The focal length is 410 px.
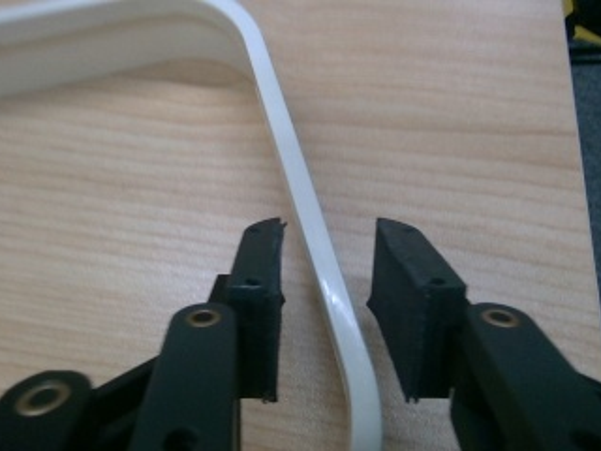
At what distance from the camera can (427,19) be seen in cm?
17.4

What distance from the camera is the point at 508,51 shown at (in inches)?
6.53

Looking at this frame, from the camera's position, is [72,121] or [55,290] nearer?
[55,290]

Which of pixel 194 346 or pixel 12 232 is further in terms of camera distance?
pixel 12 232

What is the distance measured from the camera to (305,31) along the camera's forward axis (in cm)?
17.2

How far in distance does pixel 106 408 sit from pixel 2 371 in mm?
81

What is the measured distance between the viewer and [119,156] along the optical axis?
0.15m

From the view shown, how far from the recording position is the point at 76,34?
0.14m

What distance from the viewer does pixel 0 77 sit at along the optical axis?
0.499 feet

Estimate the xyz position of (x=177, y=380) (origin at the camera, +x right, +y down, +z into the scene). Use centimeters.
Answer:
(-1.7, 2.1, 5.5)

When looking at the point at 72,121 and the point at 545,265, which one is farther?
the point at 72,121

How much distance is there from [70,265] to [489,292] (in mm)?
132

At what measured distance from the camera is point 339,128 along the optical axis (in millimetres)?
151

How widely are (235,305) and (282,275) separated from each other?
0.06 metres

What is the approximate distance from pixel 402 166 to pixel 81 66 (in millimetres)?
129

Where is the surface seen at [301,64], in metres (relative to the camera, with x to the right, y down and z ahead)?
(0.000, -0.065, 0.164)

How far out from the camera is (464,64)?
16.3 cm
